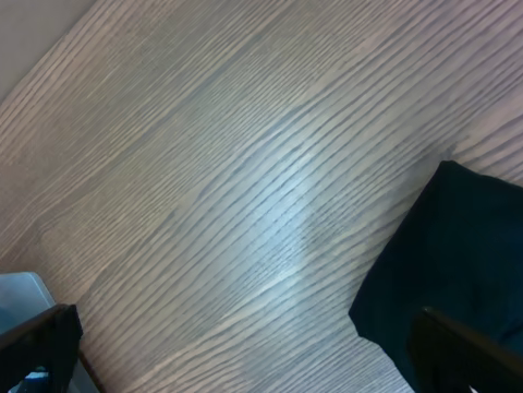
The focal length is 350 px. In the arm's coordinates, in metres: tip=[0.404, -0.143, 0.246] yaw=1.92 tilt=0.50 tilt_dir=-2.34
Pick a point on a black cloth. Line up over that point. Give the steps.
Black cloth: at (482, 260)
Where the gripper would land: (305, 235)
Error right in the image ~ 0.140 m
Error up in the image ~ -0.013 m
Image right, in the arm's axes = (cos(yaw), sin(yaw)) = (cos(1.92), sin(1.92)) = (-0.342, 0.940)
Image up, in the arm's axes = (-sin(yaw), cos(yaw)) = (-0.940, -0.342)
Move = error right * image right + error up * image up = 0.140 * (-0.342, 0.940) + (-0.013) * (-0.940, -0.342) = (-0.036, 0.136) m
Target = tip + move = (0.404, -0.143) + (-0.036, 0.136) = (0.368, -0.007) m
Distance to move = sqrt((-0.036)**2 + 0.136**2) = 0.141 m
Lined up already (within 0.02 m)? 0.141 >= 0.02, so no
